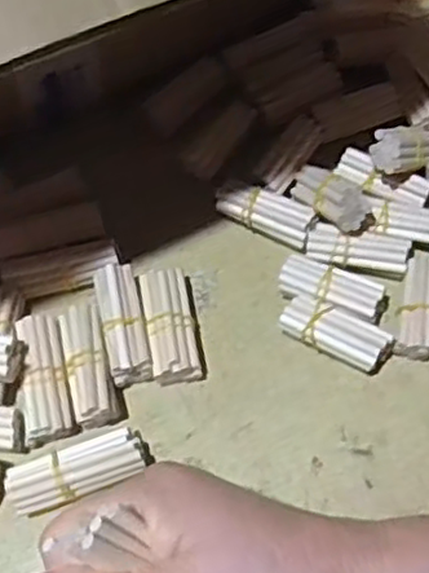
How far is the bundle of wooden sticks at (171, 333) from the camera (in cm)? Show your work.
Edges: (162, 269), (179, 382)
Physical size ≈ 5.6 cm
Apparent size = √((179 − 162)² + (382 − 269)²) = 114 px
Focal length ≈ 790 px
Distance from the camera = focal length × physical size ÷ apparent size = 790 × 5.6 ÷ 114 = 38.8 cm
